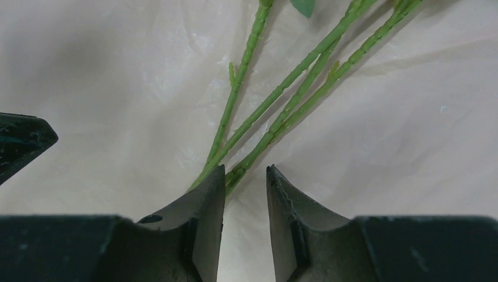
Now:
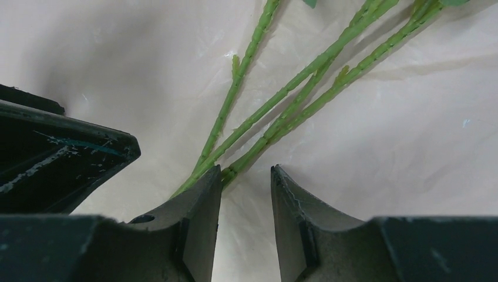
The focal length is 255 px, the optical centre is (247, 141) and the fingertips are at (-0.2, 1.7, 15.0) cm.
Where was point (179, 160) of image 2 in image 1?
[183, 166]
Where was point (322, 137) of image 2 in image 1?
[318, 132]
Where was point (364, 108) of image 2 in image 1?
[353, 102]
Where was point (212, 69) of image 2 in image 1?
[206, 76]
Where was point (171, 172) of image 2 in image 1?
[175, 176]
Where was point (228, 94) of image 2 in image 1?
[228, 101]
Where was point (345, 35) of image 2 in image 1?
[332, 33]
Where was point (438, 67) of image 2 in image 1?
[413, 62]
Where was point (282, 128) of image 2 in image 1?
[281, 126]
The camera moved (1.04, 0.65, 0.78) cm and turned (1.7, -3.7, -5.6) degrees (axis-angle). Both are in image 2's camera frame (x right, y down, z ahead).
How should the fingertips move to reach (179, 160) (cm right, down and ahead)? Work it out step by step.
Same point in image 1: (183, 166)
Lens distortion: small
Without the rotation = (183, 166) rotated by (-1.7, 3.7, 5.6) degrees = (198, 168)
Parallax in x = 198 - 179 = 19 px
Pixels from centre = 198 - 247 = -49 px
Depth = (focal length * move right - pixels from centre * move ahead) / parallax = (255 * 1.04 - (-49) * 0.78) / 19 = (265.2 - (-38.22)) / 19 = 303.42 / 19 = 16.0 cm
Right of the camera = (x - centre x) * depth / focal length = (179 - 247) * 16.0 / 255 = -4.3 cm
Down from the camera = (y - centre y) * depth / focal length = (160 - 141) * 16.0 / 255 = 1.2 cm
Offset = (right, down, depth) - fingertips = (-4.3, 1.2, 16.0) - (-0.2, 1.7, 15.0) = (-4.1, -0.5, 1.0) cm
Would the fingertips close on that exact spot? maybe
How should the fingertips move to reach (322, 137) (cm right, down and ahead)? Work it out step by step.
Same point in image 1: (318, 132)
Lens distortion: small
Without the rotation = (318, 132) rotated by (-1.7, 3.7, 5.6) degrees = (336, 147)
Parallax in x = 336 - 322 = 14 px
Pixels from centre = 336 - 247 = 89 px
Depth = (focal length * move right - pixels from centre * move ahead) / parallax = (255 * 1.04 - 89 * 0.78) / 14 = (265.2 - 69.42) / 14 = 195.78 / 14 = 14.0 cm
Right of the camera = (x - centre x) * depth / focal length = (322 - 247) * 14.0 / 255 = 4.1 cm
Down from the camera = (y - centre y) * depth / focal length = (137 - 141) * 14.0 / 255 = -0.2 cm
Offset = (right, down, depth) - fingertips = (4.1, -0.2, 14.0) - (-0.2, 1.7, 15.0) = (4.3, -1.9, -1.0) cm
Would the fingertips close on that exact spot? no
